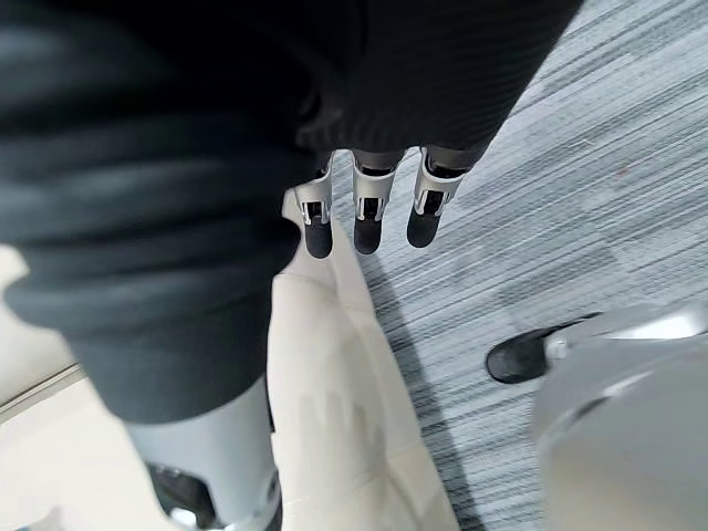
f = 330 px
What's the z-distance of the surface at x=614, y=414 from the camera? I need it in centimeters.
11.1
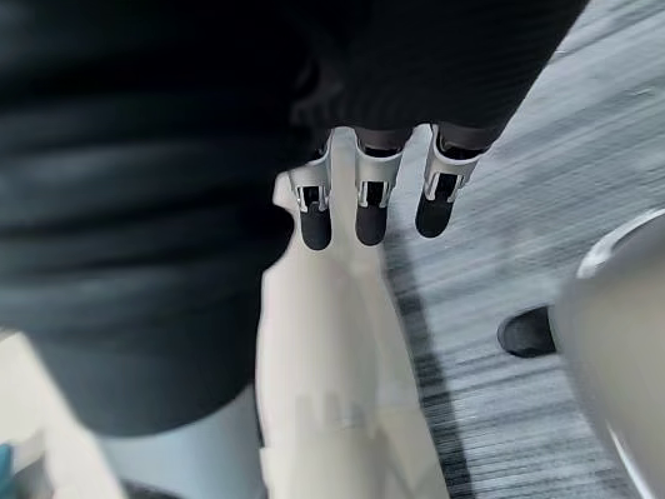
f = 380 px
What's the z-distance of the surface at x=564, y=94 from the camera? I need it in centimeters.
60.3
